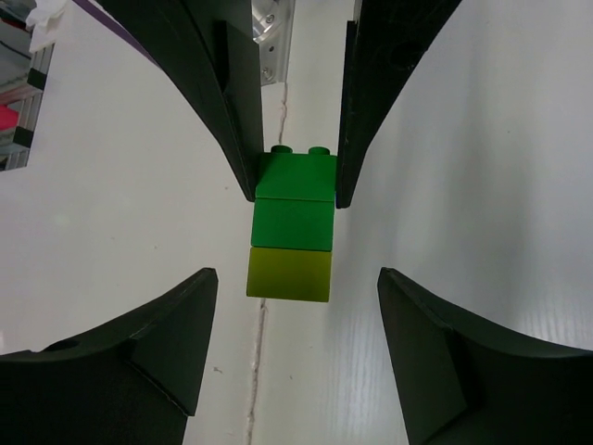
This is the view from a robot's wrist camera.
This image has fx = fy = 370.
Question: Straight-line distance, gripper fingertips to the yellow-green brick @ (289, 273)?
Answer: Estimated at 11 mm.

